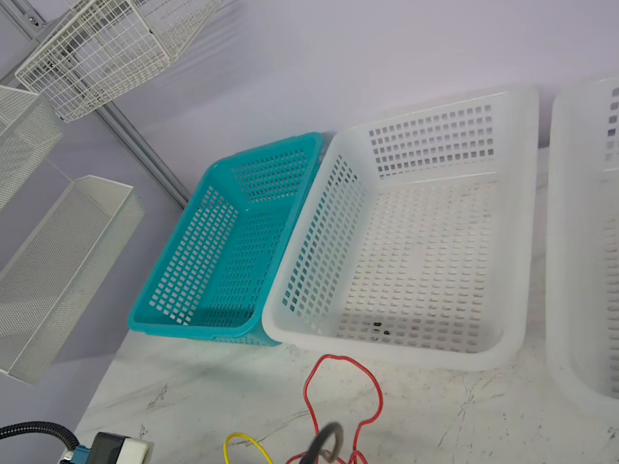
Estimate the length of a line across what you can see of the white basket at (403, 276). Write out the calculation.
Actual size ~ 26.5 cm
Edge pixels: (300, 215), (531, 231)
Apparent size = sqrt((531 - 300)**2 + (231 - 215)**2) = 232 px
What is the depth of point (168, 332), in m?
0.504
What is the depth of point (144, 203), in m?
0.832
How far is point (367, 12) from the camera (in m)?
0.463
